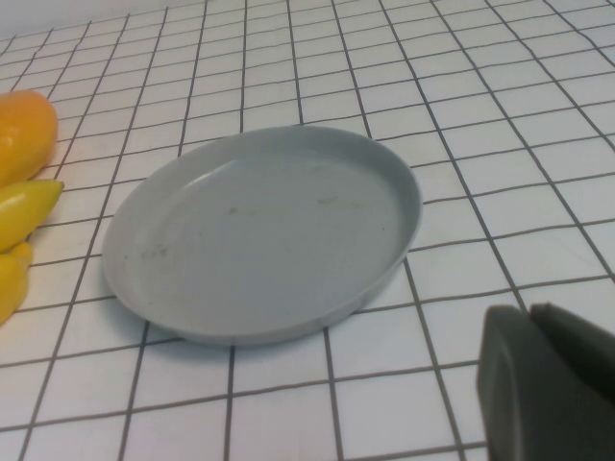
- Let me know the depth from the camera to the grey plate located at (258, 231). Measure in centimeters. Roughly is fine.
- approximately 36 centimeters
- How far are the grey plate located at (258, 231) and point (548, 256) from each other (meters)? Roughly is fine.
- approximately 0.17 meters
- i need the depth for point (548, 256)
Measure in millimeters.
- approximately 312 millimeters
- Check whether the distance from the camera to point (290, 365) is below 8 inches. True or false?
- false
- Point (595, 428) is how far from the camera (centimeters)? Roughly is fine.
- approximately 7 centimeters
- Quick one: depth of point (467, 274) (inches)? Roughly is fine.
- approximately 12 inches
